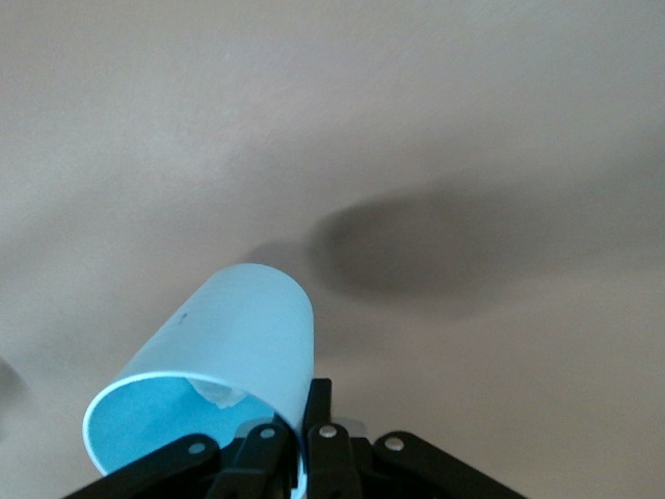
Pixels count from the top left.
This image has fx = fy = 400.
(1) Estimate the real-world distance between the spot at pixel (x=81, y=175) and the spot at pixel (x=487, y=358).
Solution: 28.4 cm
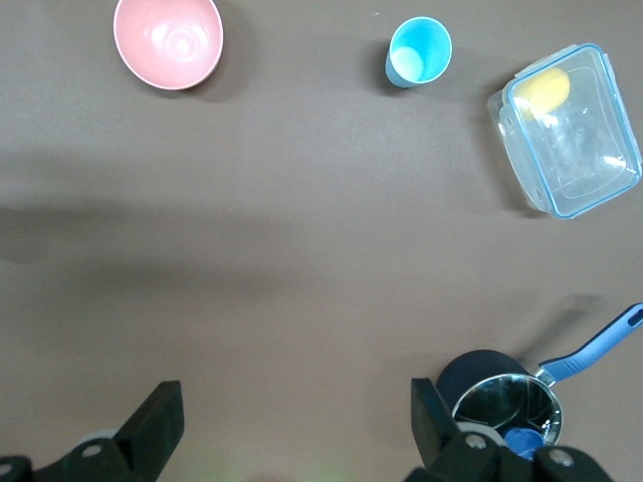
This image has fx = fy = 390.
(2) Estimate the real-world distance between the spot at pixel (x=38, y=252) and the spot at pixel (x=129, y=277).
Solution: 13.8 cm
